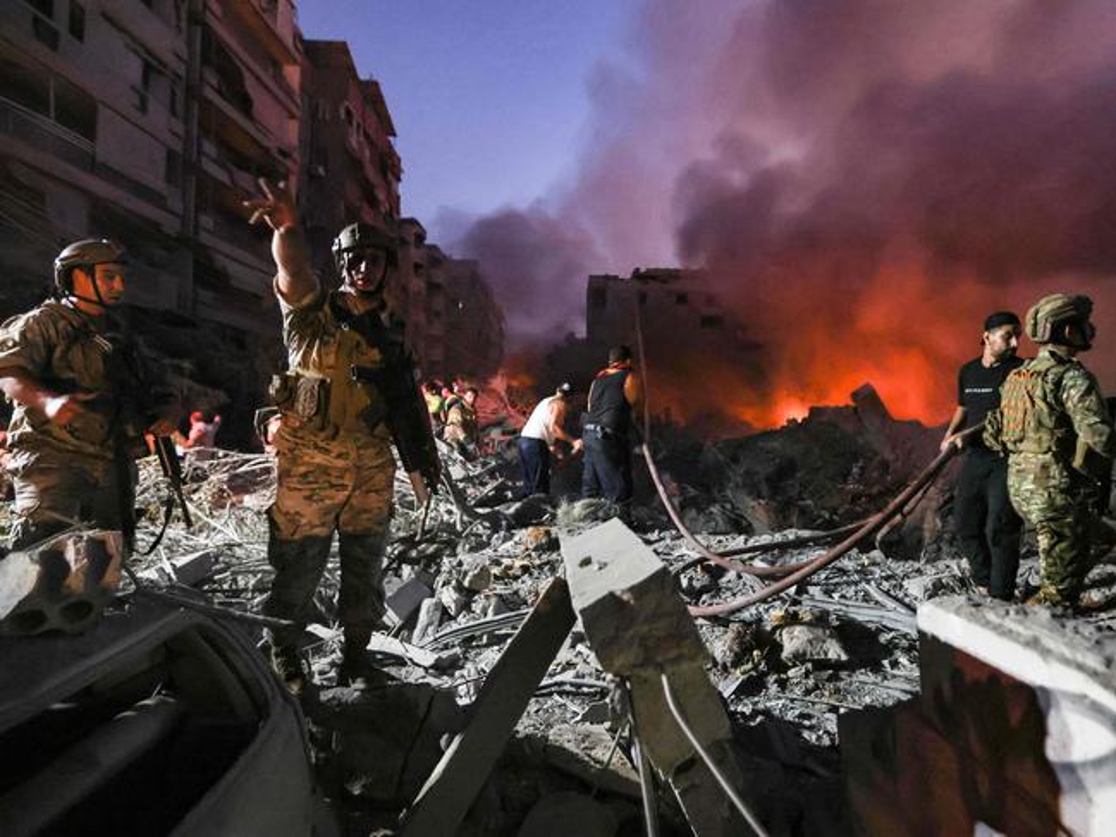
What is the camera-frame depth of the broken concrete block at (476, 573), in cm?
439.3
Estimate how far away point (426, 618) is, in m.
3.977
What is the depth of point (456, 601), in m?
4.168
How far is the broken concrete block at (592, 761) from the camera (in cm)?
209.0
